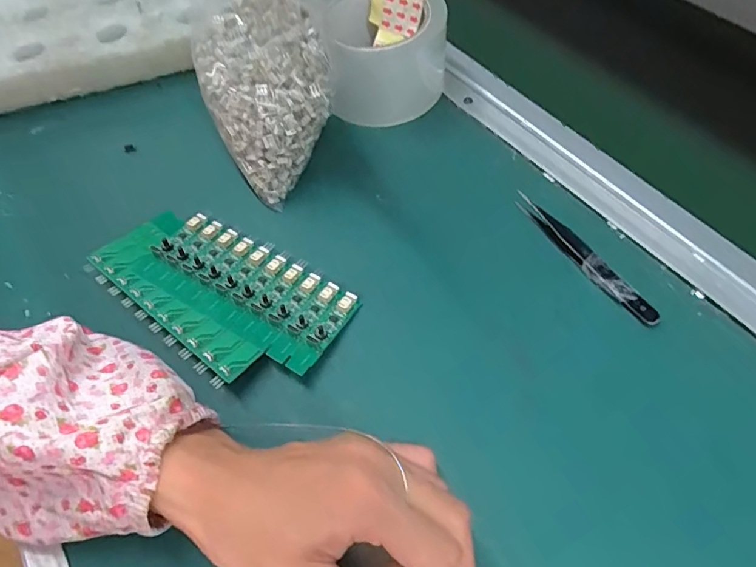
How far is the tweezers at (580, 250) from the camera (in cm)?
30.8
